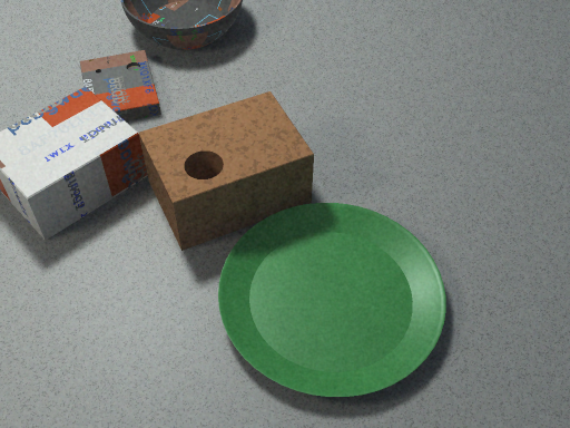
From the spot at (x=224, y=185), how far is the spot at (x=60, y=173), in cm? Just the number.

10.7

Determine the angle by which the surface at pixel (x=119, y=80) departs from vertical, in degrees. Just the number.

90

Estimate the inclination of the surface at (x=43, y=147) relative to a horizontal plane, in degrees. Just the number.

0

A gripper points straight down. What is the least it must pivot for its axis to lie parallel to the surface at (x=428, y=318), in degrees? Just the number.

66

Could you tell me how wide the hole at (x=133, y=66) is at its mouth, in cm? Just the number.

1.1

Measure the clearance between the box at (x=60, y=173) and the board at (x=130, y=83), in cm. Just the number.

0.4

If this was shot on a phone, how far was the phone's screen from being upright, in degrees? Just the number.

51

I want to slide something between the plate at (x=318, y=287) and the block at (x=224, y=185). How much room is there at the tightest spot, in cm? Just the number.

0.5

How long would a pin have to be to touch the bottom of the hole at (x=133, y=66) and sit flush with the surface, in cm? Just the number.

0.3

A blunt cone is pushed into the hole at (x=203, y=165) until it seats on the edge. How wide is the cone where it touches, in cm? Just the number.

2.5

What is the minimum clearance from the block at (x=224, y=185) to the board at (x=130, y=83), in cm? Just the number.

6.3

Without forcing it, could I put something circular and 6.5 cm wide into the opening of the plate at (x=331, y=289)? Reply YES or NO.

YES

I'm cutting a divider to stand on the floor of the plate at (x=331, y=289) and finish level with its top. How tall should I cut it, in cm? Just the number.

0.8

